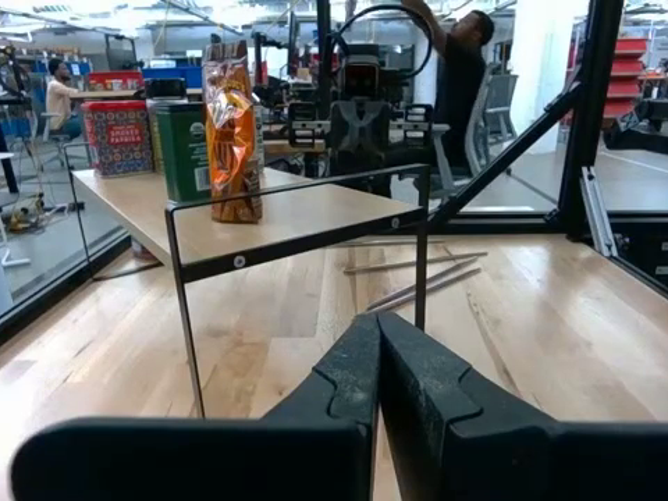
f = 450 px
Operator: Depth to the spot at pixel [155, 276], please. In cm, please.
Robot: Estimated at 61.8 cm.
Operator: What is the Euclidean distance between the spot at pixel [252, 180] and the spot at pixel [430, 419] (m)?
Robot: Around 0.278 m, point to point.
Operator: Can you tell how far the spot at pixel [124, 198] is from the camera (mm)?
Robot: Around 412 mm.
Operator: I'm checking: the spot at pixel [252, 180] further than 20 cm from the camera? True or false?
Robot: true
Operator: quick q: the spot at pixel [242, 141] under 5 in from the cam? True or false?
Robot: false
